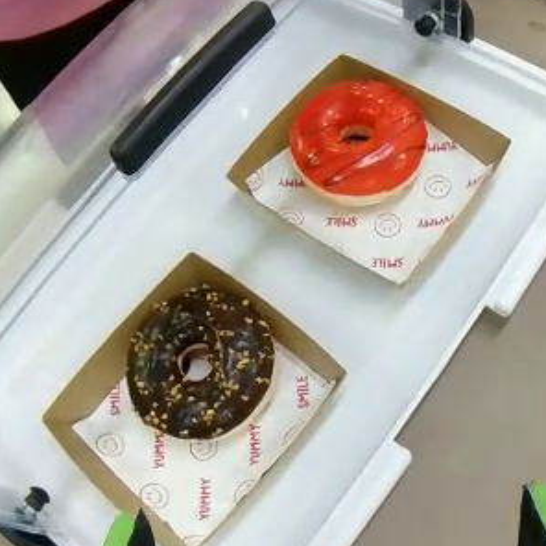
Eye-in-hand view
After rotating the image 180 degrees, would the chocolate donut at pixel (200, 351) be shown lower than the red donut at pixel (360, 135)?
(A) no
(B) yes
(A) no
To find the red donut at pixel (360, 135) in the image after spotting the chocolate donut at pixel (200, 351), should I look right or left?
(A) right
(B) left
(A) right
